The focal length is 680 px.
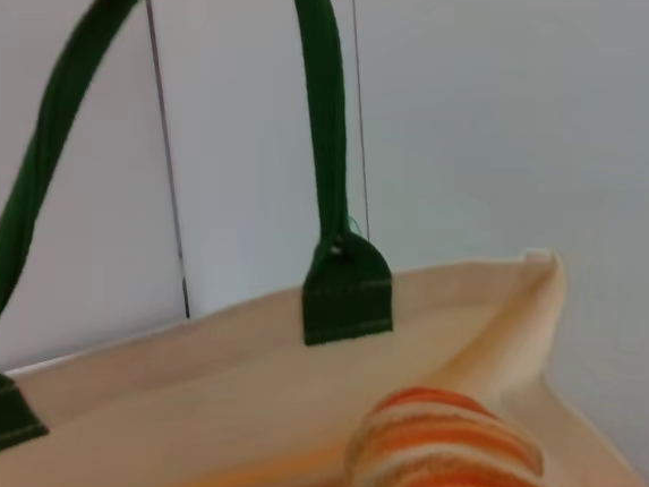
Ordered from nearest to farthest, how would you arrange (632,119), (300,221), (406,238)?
1. (632,119)
2. (406,238)
3. (300,221)

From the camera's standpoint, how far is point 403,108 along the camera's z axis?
0.52 m

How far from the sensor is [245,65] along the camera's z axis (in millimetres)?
697

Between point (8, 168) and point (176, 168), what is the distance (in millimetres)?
198

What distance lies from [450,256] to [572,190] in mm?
118

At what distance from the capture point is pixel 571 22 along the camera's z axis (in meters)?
0.40

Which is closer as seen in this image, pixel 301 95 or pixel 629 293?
pixel 629 293

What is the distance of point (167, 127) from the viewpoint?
2.903 ft

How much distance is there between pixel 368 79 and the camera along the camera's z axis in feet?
1.79

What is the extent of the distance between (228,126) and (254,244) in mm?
132

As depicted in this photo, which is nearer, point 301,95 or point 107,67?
point 301,95

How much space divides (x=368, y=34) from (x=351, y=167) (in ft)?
0.36

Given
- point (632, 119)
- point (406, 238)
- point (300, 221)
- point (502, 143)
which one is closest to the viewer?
point (632, 119)

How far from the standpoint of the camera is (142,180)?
878mm

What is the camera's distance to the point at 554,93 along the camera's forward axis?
417mm

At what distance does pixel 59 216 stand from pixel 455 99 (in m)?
0.53

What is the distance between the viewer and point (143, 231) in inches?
34.98

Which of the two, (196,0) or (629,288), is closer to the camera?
(629,288)

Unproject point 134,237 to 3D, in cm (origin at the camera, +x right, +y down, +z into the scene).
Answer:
(-24.5, -0.8, 88.1)

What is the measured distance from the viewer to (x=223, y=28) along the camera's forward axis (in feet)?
2.35

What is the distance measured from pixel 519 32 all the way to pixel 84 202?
1.916 ft

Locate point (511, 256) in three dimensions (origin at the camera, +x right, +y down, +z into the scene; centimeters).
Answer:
(12.7, 0.9, 47.0)

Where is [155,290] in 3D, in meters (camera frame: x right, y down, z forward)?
(-0.224, 0.063, 0.910)
